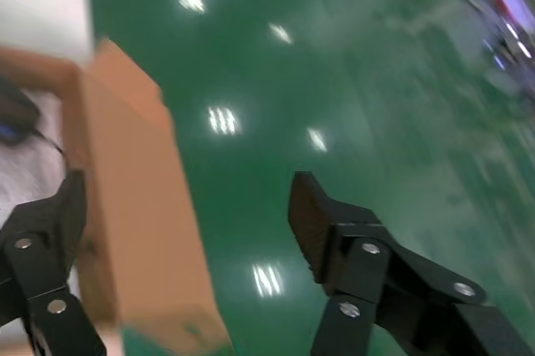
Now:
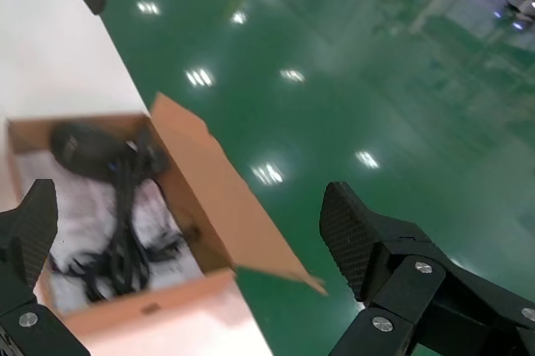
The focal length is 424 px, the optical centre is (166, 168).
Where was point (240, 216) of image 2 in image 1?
[156, 240]
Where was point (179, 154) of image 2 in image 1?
[104, 134]
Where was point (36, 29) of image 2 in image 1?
out of view
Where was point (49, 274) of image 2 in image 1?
out of view
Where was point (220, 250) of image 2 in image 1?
[107, 290]
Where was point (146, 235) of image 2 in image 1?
hidden
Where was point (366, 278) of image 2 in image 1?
on the gripper
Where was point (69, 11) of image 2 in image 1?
out of view
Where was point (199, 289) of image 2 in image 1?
hidden
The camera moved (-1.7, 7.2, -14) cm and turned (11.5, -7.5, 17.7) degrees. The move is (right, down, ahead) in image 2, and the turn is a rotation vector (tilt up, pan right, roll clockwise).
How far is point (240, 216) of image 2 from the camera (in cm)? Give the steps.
Match in image 1: (156, 240)
Lens distortion: small
With the camera's turn undone = (156, 240) rotated by (-11.5, 7.5, -17.7) degrees = (250, 322)
Shift in y = 322 − 216 = 106 px
Pixels from centre = 322 − 168 = 154 px
Depth = (focal length × move down − pixels from centre × move ahead) / shift = (424 × 7.2 − 154 × (-14)) / 106 = (3052.8 − (-2156)) / 106 = 5208.8 / 106 = 49.1 cm
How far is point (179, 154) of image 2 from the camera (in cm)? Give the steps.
Match in image 1: (104, 134)
Lens distortion: small
With the camera's turn undone = (104, 134) rotated by (-11.5, 7.5, -17.7) degrees = (165, 230)
Shift in y = 230 − 154 = 76 px
Pixels from centre = 230 − 168 = 62 px
Depth = (focal length × move down − pixels from centre × move ahead) / shift = (424 × 7.2 − 62 × (-14)) / 76 = (3052.8 − (-868)) / 76 = 3920.8 / 76 = 51.6 cm
